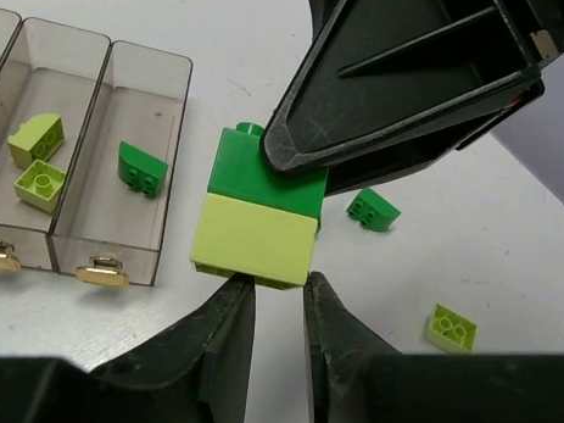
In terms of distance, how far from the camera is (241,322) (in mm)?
115

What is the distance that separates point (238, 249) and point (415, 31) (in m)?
0.086

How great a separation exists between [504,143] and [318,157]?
0.660 metres

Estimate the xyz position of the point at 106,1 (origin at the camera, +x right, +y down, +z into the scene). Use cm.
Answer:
(-20.9, -25.0, 58.2)

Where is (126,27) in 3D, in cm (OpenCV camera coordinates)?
(-18.2, -21.5, 56.8)

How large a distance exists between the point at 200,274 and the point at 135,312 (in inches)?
2.54

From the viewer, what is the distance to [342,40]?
141 millimetres

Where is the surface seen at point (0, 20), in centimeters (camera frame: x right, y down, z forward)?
(-26.2, -17.8, 45.4)

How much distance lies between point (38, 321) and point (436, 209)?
0.424 metres

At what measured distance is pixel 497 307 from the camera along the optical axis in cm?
50.6

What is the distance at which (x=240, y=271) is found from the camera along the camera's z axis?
0.125 meters

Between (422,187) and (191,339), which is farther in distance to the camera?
(422,187)

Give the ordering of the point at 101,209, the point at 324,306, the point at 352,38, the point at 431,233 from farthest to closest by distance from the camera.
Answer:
the point at 431,233
the point at 101,209
the point at 352,38
the point at 324,306

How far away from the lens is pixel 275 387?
39.6 centimetres

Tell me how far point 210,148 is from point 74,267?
7.51 inches

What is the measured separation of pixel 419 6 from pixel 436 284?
1.303ft

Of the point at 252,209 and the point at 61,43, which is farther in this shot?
the point at 61,43

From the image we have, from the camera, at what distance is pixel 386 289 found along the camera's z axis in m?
0.478

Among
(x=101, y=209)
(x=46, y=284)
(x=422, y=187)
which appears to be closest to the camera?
(x=46, y=284)

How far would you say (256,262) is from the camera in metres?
0.125

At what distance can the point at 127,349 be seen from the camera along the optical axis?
0.277 ft

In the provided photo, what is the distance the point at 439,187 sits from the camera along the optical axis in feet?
1.896

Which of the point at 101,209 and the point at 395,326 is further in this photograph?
the point at 101,209
